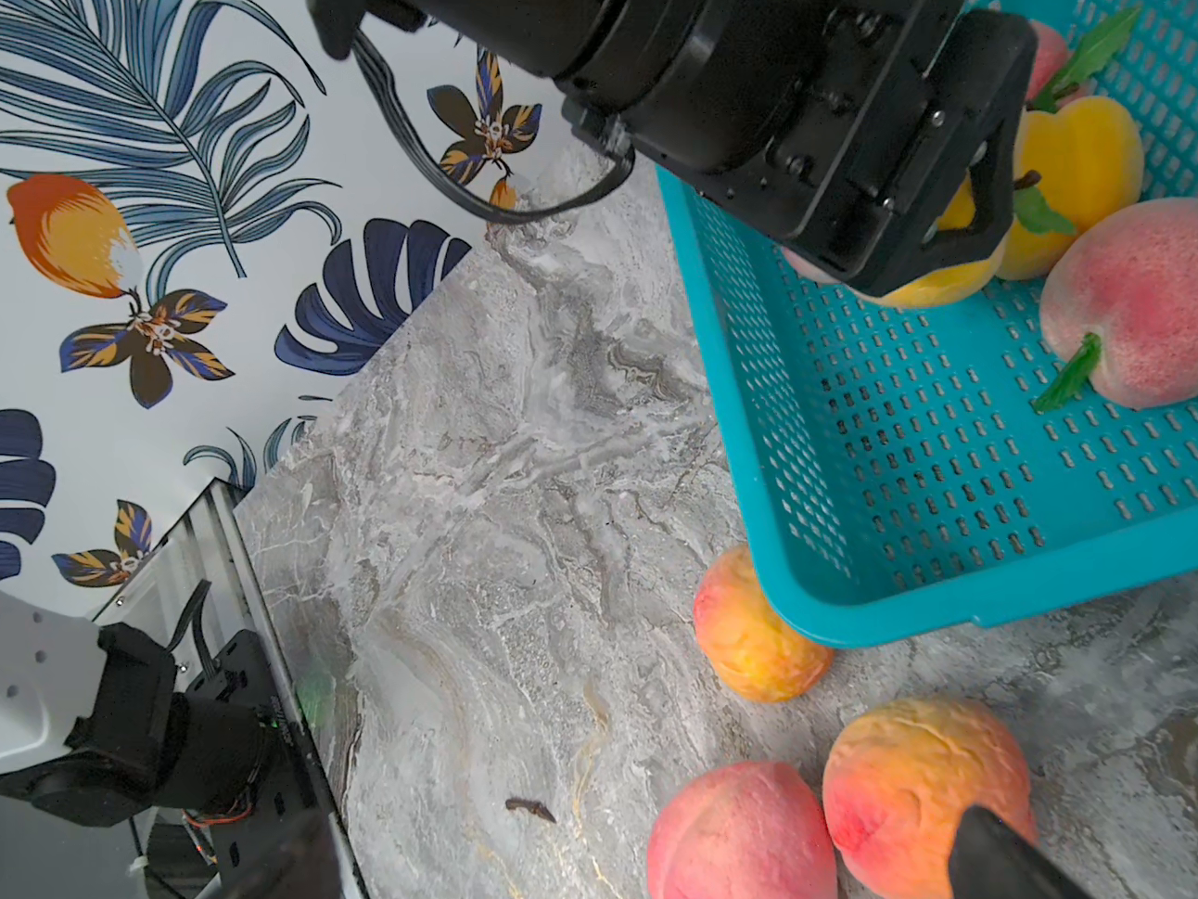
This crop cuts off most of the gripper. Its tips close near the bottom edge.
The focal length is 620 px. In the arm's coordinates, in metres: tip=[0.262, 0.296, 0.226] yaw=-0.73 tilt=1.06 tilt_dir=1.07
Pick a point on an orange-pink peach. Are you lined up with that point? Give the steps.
Orange-pink peach: pixel (743, 872)
Where the gripper would land if lowered vertically: (829, 881)
Offset right in the picture: about -0.026 m
Offset up in the picture: about 0.002 m
Picture right, in the arm's axes = (cos(yaw), sin(yaw)) = (cos(-0.73), sin(-0.73)) = (0.745, -0.667)
Picture up, in the arm's axes = (-sin(yaw), cos(yaw)) = (0.667, 0.745)
Move = offset right * picture right + offset up * picture up = -0.026 * (0.745, -0.667) + 0.002 * (0.667, 0.745) = (-0.018, 0.019) m
Target = tip + move = (0.262, 0.296) + (-0.018, 0.019) = (0.244, 0.315) m
Length of the move = sqrt((-0.018)^2 + 0.019^2) = 0.026 m
Lined up (within 0.02 m)? 0.026 >= 0.02, so no
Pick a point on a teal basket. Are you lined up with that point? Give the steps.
Teal basket: pixel (934, 506)
Where the gripper would land if lowered vertically: (829, 881)
Offset right in the picture: about 0.067 m
Offset up in the picture: about 0.154 m
Picture right, in the arm's axes = (cos(yaw), sin(yaw)) = (cos(-0.73), sin(-0.73)) = (0.745, -0.667)
Picture up, in the arm's axes = (-sin(yaw), cos(yaw)) = (0.667, 0.745)
Move = offset right * picture right + offset up * picture up = 0.067 * (0.745, -0.667) + 0.154 * (0.667, 0.745) = (0.153, 0.070) m
Target = tip + move = (0.262, 0.296) + (0.153, 0.070) = (0.415, 0.366) m
Length of the move = sqrt(0.153^2 + 0.070^2) = 0.168 m
Lined up (within 0.02 m)? 0.168 >= 0.02, so no
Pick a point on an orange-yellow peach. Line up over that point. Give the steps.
Orange-yellow peach: pixel (928, 756)
Where the gripper would land if lowered vertically: (829, 881)
Offset right in the picture: about 0.041 m
Offset up in the picture: about 0.034 m
Picture right, in the arm's axes = (cos(yaw), sin(yaw)) = (cos(-0.73), sin(-0.73)) = (0.745, -0.667)
Picture up, in the arm's axes = (-sin(yaw), cos(yaw)) = (0.667, 0.745)
Move = offset right * picture right + offset up * picture up = 0.041 * (0.745, -0.667) + 0.034 * (0.667, 0.745) = (0.053, -0.002) m
Target = tip + move = (0.262, 0.296) + (0.053, -0.002) = (0.315, 0.294) m
Length of the move = sqrt(0.053^2 + (-0.002)^2) = 0.053 m
Lined up to begin with (within 0.02 m)? 0.053 >= 0.02, so no
